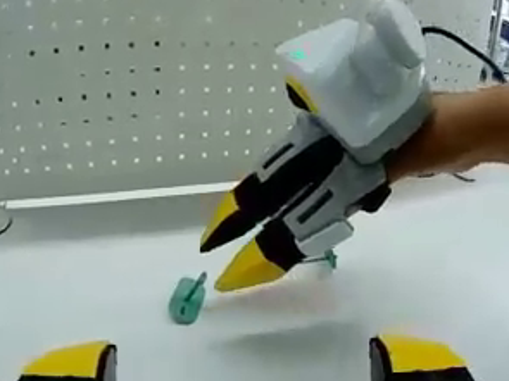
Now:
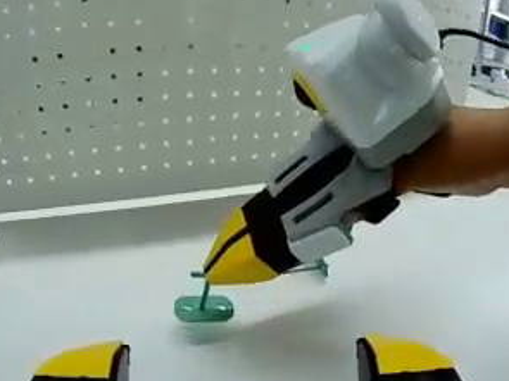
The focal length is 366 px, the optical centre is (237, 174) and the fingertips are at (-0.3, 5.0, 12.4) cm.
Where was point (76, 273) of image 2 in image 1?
[89, 259]
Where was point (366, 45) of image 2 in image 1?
[360, 53]
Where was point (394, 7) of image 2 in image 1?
[385, 18]
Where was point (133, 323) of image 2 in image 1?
[141, 310]
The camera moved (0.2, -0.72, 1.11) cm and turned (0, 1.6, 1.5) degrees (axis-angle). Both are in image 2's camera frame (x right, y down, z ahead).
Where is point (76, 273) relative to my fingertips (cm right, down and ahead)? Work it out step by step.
Same point in image 1: (89, 259)
Lens distortion: too large to triangulate
Depth by eye ≈ 30.7 cm
Right of the camera ≈ -14.9 cm
Down from the camera ≈ 9.2 cm
Offset = (right, down, depth) − fingertips = (-14.9, 9.2, 30.7) − (-0.3, 5.0, 12.4) = (-14.6, 4.2, 18.3) cm
Between the fingers? no
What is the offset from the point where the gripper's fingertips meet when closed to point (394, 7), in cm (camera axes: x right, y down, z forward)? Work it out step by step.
Same point in image 1: (385, 18)
Lens distortion: too large to triangulate
Depth by eye ≈ 13.5 cm
Right of the camera ≈ 6.7 cm
Down from the camera ≈ -7.2 cm
Offset = (right, down, depth) − fingertips = (6.7, -7.2, 13.5) − (-0.3, 5.0, 12.4) = (7.0, -12.2, 1.1) cm
Between the fingers? no
